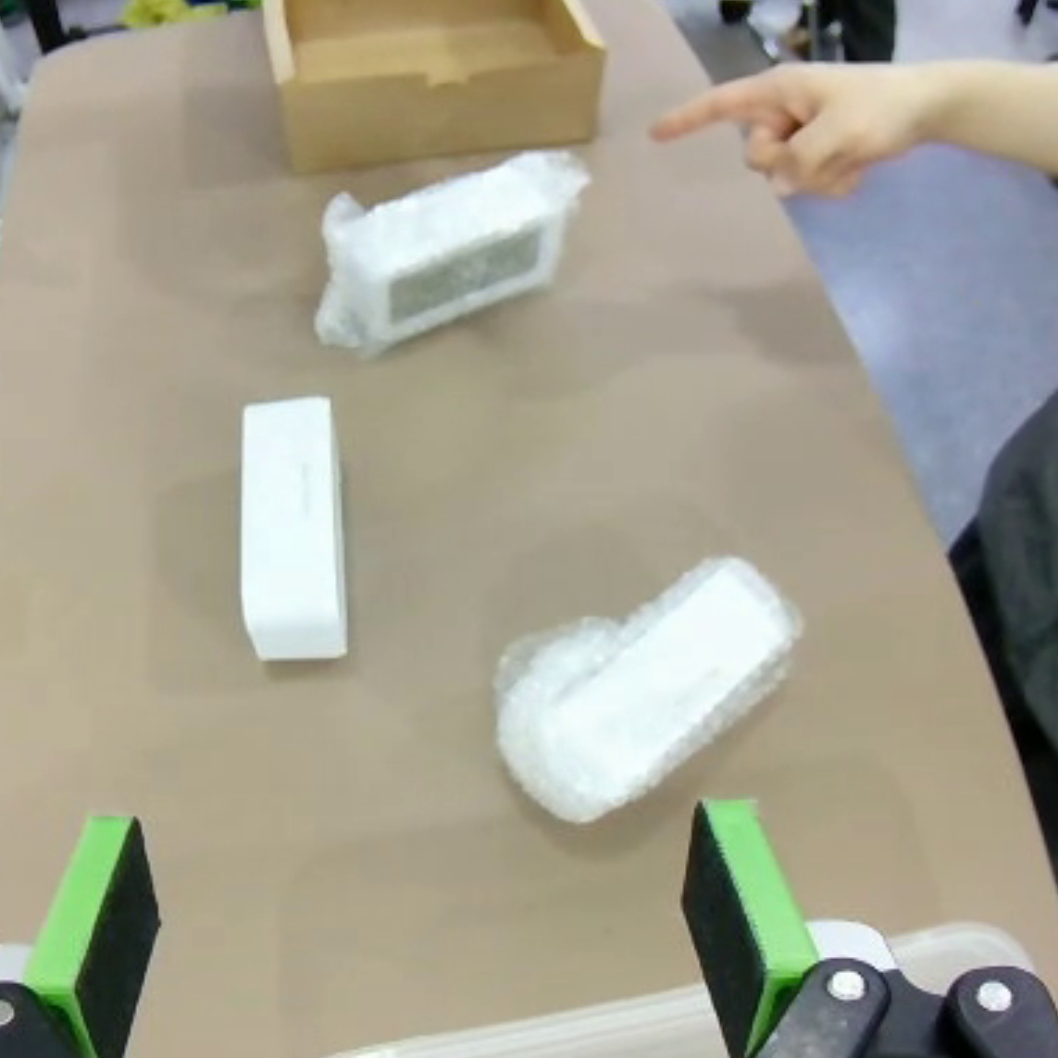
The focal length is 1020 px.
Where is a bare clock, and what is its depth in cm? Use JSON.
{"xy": [292, 526], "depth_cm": 50.5}
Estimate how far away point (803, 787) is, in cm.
50.1
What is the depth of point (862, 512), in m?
0.581
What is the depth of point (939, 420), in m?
1.747
